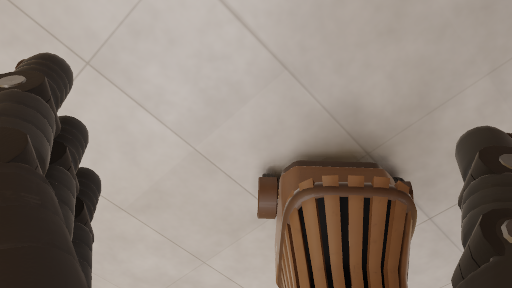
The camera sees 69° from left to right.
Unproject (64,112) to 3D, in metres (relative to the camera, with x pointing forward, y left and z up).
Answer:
(1.087, 0.560, 0.092)

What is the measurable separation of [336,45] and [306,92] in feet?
0.494

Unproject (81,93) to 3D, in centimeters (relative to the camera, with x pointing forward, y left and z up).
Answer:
(105.2, 49.4, 14.3)

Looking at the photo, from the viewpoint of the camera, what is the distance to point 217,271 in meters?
1.478

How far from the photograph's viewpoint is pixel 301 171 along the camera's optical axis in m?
1.052

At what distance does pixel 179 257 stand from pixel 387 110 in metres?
0.934

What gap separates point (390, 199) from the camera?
0.891 metres

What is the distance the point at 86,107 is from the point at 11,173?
3.648ft

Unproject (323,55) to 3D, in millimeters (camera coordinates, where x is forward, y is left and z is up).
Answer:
(980, -178, 233)

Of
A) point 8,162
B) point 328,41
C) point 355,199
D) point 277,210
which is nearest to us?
point 8,162

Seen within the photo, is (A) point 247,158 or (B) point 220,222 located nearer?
(A) point 247,158

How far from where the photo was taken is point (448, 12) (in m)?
0.915

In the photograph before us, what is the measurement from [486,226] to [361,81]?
98.1 centimetres

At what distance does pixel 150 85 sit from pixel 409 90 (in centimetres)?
72.0

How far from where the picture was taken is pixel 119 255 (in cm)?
143.4

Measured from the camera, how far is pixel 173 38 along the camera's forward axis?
3.154ft

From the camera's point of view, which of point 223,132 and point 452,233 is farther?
point 452,233

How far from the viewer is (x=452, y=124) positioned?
1090 millimetres

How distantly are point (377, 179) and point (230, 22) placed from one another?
53.0 cm

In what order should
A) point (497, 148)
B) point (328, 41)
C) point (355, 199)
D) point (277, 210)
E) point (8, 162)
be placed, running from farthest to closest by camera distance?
point (277, 210) → point (328, 41) → point (355, 199) → point (497, 148) → point (8, 162)

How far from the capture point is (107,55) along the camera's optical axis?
98.9cm

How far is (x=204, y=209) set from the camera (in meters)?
1.293

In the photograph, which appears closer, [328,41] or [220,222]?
[328,41]
